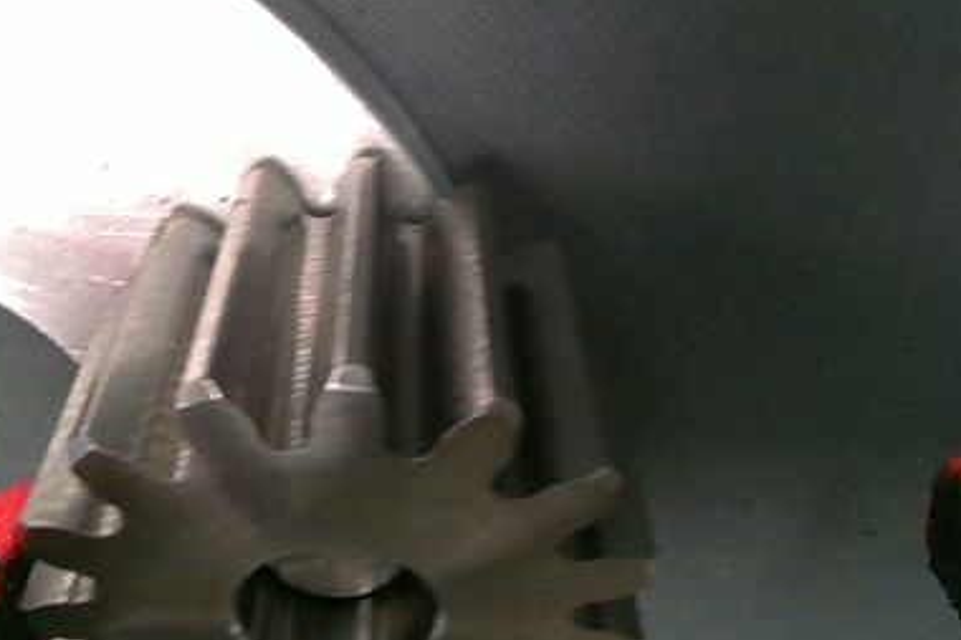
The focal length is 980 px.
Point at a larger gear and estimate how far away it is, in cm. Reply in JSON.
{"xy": [302, 527], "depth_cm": 7.0}
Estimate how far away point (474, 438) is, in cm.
6.6
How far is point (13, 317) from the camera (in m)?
0.109
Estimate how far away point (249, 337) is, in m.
0.071
